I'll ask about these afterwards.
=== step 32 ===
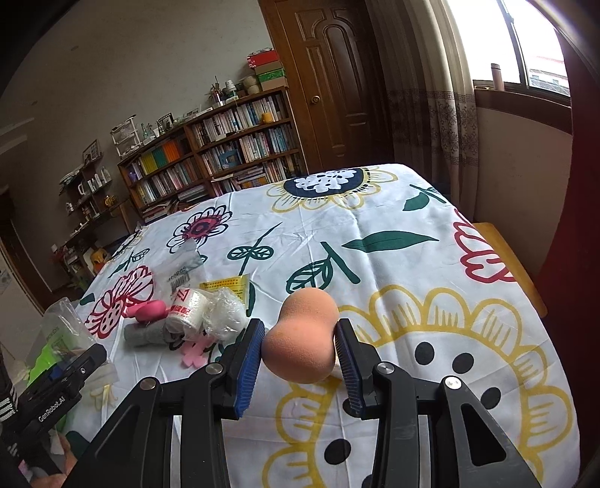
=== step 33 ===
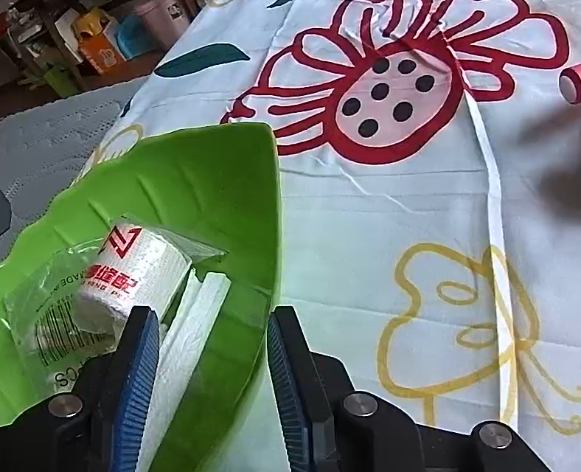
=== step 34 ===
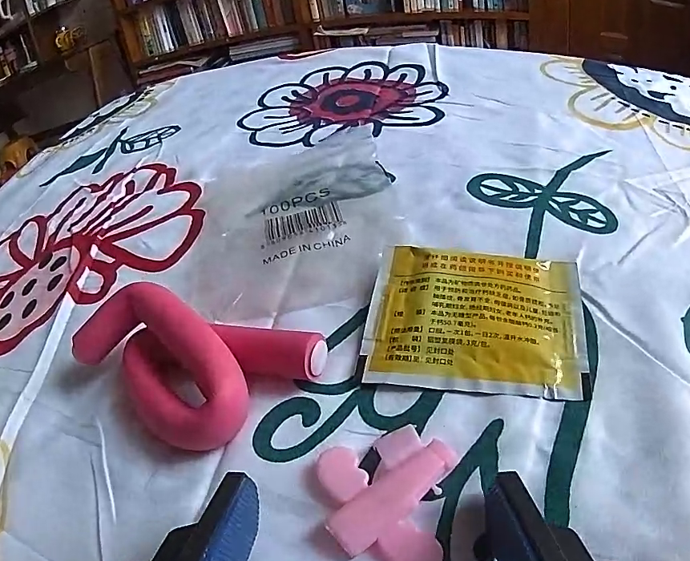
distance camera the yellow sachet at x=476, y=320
15.5 centimetres
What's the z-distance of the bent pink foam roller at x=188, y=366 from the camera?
14.4 centimetres
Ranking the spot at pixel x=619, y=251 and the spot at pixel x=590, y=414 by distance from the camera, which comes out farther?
The spot at pixel x=619, y=251
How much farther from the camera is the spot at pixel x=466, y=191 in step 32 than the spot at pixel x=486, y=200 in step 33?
94.7 centimetres
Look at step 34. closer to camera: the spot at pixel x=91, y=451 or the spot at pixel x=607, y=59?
The spot at pixel x=91, y=451
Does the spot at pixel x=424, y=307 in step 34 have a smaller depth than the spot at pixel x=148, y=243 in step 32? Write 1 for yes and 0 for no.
1
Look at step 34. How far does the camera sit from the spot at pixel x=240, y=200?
24.6 centimetres
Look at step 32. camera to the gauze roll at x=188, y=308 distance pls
19.9 centimetres
